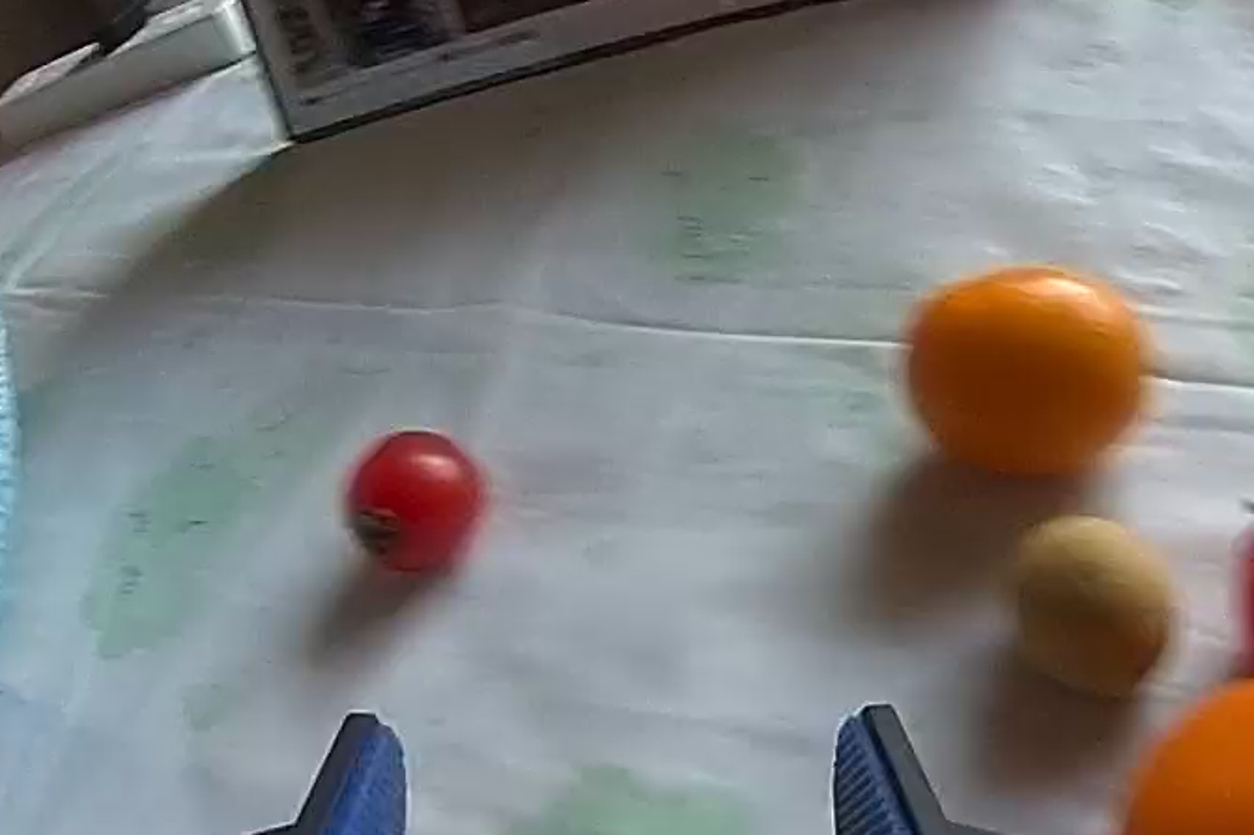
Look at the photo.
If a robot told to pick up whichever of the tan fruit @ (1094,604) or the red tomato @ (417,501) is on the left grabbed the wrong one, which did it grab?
the tan fruit
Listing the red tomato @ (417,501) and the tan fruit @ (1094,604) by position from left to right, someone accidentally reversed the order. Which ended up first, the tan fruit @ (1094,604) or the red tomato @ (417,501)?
the tan fruit
